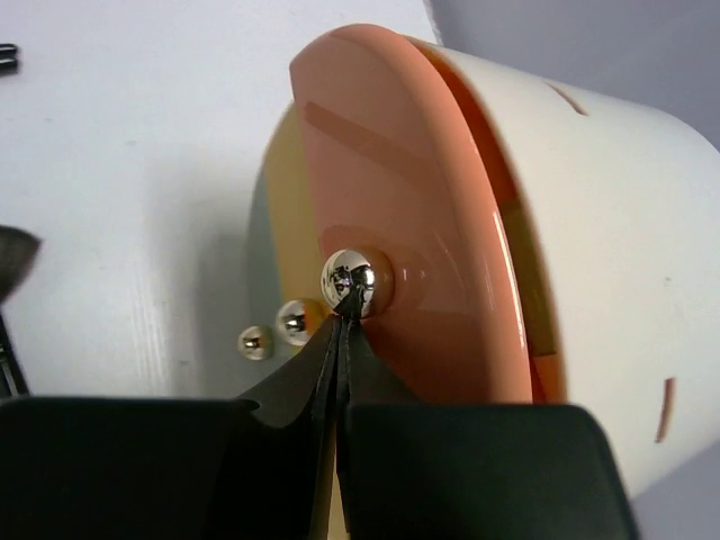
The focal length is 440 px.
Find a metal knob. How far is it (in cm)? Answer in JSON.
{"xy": [356, 281], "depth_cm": 12.9}
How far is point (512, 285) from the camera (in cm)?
10.6
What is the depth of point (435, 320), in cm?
12.1
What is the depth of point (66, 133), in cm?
30.4
